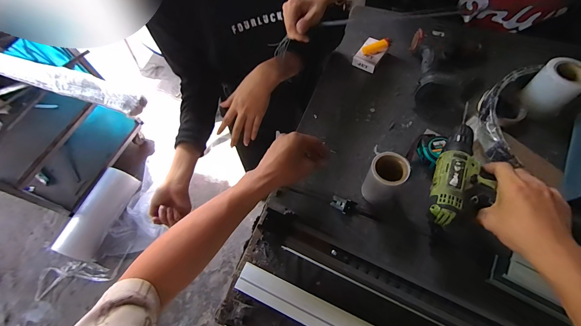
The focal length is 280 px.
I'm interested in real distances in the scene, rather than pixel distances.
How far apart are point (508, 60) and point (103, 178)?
219.8 centimetres

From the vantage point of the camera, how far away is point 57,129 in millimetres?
1588

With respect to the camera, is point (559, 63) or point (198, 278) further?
point (198, 278)

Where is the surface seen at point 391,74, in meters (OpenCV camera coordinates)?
(0.258, -0.227, 0.706)

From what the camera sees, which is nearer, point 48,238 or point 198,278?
point 198,278

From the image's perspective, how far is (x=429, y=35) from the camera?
0.679 m

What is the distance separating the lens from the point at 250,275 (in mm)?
488

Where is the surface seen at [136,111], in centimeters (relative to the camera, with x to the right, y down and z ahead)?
(-39.6, -13.3, 71.9)

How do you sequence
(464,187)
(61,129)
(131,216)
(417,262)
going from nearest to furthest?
(464,187) < (417,262) < (61,129) < (131,216)

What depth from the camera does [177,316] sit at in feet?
5.089

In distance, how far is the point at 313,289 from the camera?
48.2cm

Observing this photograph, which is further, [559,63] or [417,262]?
[559,63]

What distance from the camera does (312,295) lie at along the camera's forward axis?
0.504 metres

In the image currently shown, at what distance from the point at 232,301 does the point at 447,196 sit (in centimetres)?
38.7

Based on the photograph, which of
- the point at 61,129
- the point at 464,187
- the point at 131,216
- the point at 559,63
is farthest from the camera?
the point at 131,216

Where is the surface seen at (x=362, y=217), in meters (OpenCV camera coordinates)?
(0.135, 0.102, 0.520)

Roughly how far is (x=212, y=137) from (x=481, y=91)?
1.771 metres

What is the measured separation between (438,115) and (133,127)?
2136mm

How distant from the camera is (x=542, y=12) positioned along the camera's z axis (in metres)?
0.711

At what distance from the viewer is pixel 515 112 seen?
613 mm

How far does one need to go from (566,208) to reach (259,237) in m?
0.445

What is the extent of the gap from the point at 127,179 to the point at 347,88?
1.793 m

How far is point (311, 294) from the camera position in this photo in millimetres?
498
